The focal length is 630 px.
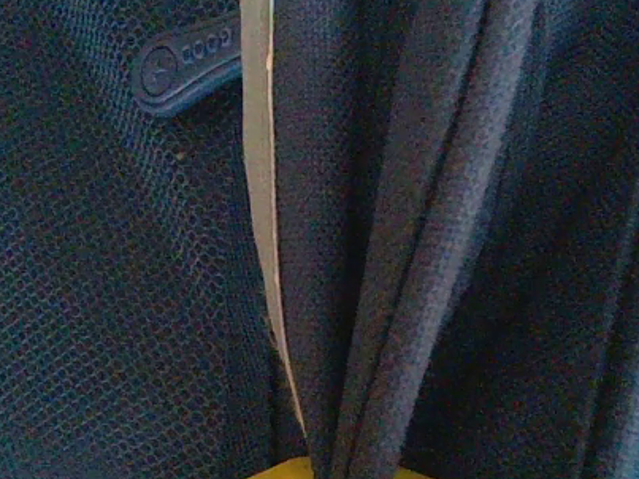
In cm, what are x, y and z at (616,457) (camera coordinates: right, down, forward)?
(3.7, 2.7, 7.6)

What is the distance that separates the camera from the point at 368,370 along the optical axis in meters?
0.069

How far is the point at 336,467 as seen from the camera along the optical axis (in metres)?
0.071

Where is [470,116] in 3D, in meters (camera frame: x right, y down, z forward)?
(0.016, -0.013, 0.066)

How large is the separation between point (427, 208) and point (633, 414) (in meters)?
0.038

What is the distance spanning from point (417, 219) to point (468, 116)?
0.012 m

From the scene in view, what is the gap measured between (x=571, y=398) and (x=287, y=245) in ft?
0.138

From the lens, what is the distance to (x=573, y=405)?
0.264 feet

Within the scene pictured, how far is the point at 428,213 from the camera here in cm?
6.7

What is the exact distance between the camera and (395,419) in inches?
2.59

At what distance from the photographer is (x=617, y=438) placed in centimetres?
7.6

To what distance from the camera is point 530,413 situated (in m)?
0.085

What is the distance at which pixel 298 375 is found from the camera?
0.261ft
